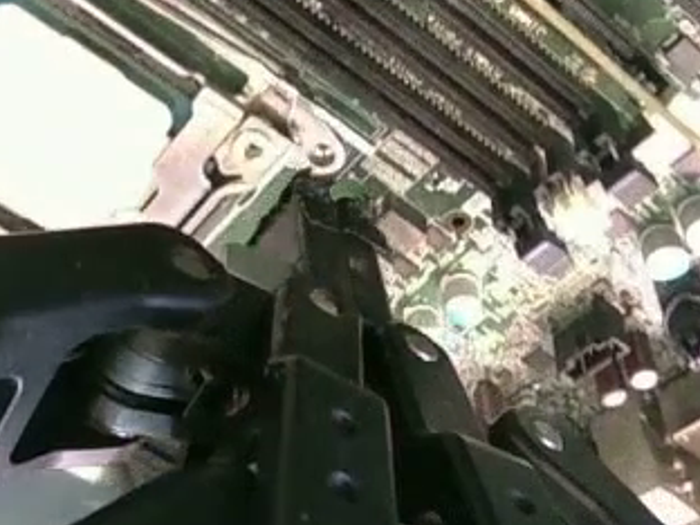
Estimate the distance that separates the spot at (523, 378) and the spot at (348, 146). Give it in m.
0.075 m.
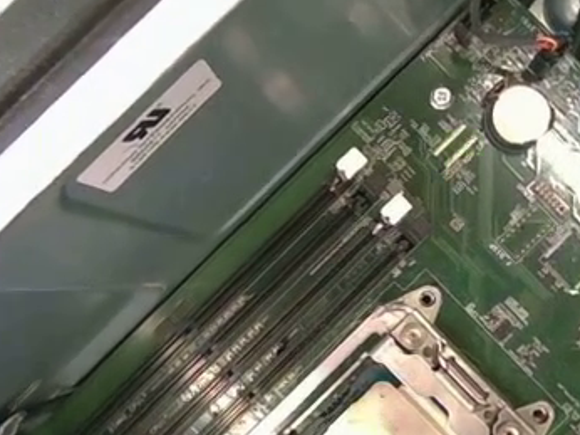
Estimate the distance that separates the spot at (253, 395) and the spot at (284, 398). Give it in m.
0.010 m.
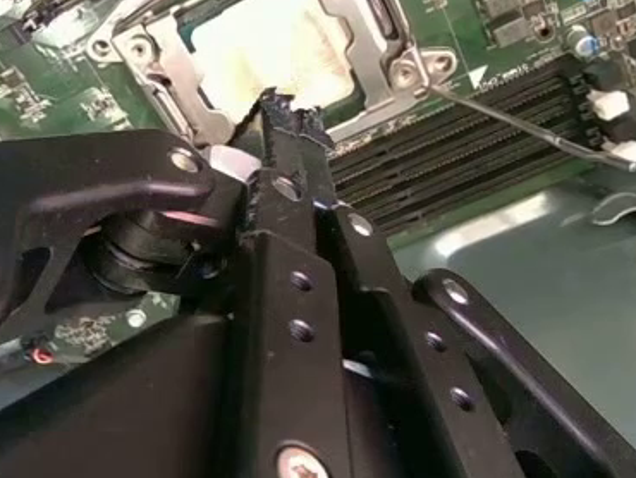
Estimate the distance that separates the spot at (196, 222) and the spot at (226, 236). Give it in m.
0.007 m.
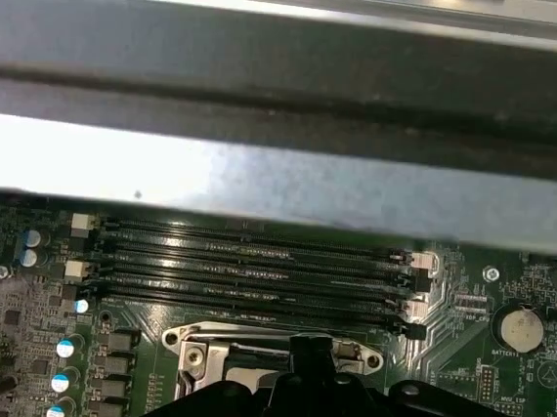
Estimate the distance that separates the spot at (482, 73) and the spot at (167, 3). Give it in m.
0.029 m.
